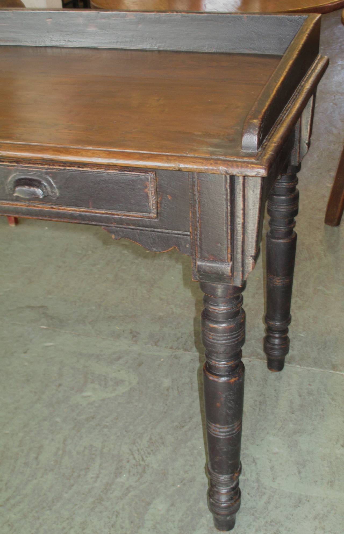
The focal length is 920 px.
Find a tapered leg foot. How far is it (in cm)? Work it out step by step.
Pixel: (279, 266)
Endpoints: (275, 370), (290, 165)
Size in the image = √((290 - 275)² + (370 - 165)²) = 206 px
Physical size ≈ 49.2 cm
Distance from the camera = focal length · physical size / size in the image = 920 · 49.2 / 206 = 219.7 cm
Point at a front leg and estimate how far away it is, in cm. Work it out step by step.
Pixel: (224, 397)
Endpoints: (222, 284), (224, 530)
Size in the image = √((224 - 222)² + (530 - 284)²) = 246 px
Physical size ≈ 46.9 cm
Distance from the camera = focal length · physical size / size in the image = 920 · 46.9 / 246 = 175.4 cm
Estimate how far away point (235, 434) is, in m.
1.801
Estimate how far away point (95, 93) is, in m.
1.800
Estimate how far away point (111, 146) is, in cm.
153.2
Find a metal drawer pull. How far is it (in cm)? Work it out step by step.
Pixel: (31, 186)
Endpoints: (7, 182), (57, 189)
Size in the image = √((57 - 7)² + (189 - 182)²) = 50 px
Physical size ≈ 9.0 cm
Distance from the camera = focal length · physical size / size in the image = 920 · 9.0 / 50 = 165.6 cm
